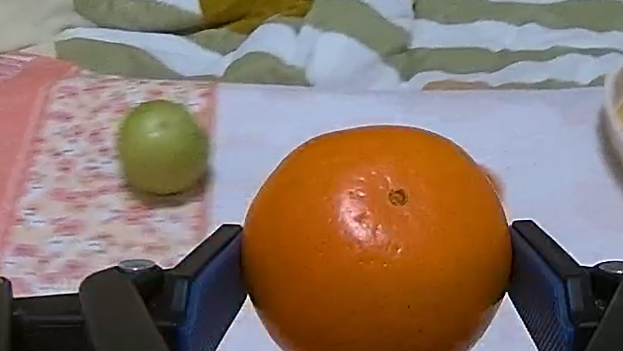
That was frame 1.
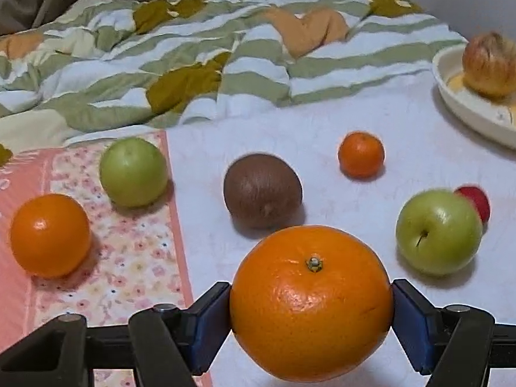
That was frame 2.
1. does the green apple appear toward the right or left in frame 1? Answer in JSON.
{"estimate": "left"}
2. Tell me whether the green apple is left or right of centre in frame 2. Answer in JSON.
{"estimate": "right"}
